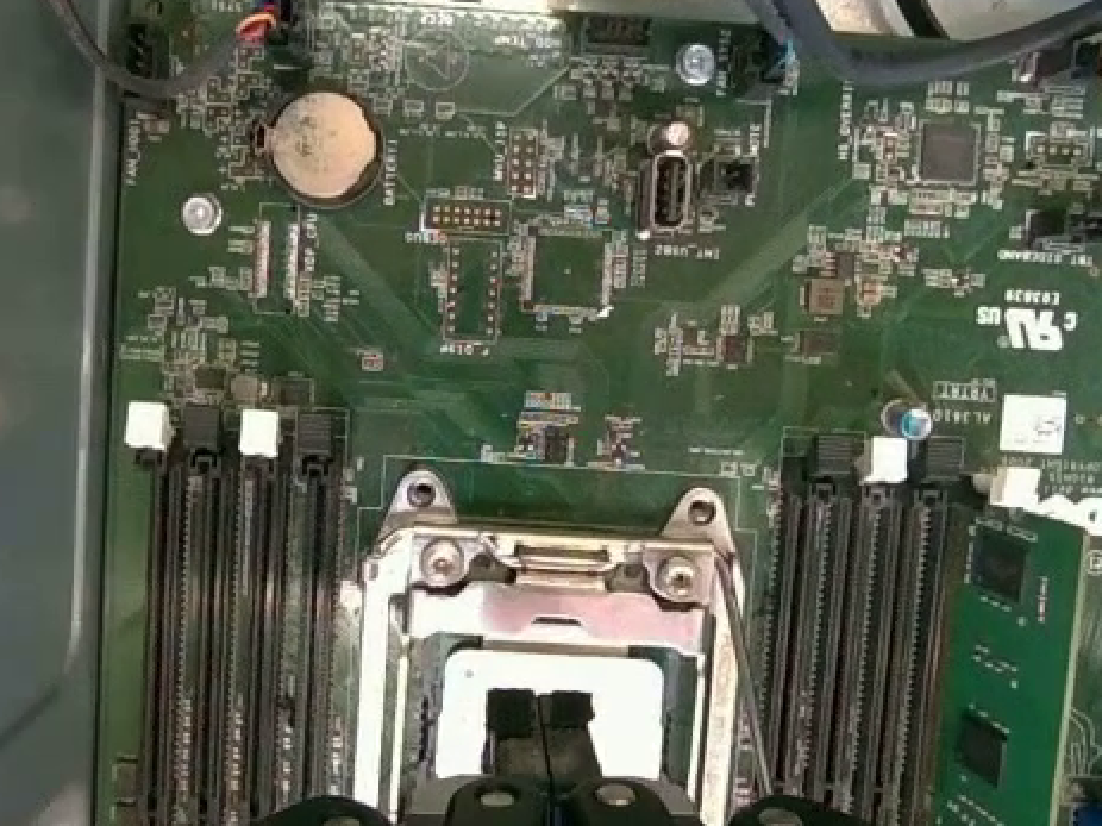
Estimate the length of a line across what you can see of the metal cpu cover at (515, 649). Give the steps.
Real span ~ 7.5 cm
Endpoints: (360, 641), (733, 661)
Span in the image = sqrt((733 - 360)**2 + (661 - 641)**2) = 374 px
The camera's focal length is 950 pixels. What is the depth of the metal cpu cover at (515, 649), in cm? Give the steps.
Depth = focal length * real span / span in the image = 950 * 7.5 / 374 = 19.1 cm
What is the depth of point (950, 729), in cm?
18.2
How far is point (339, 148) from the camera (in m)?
0.178
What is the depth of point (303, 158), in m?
0.178
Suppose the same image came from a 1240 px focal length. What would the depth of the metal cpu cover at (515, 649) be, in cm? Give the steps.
Depth = focal length * real span / span in the image = 1240 * 7.5 / 374 = 24.9 cm
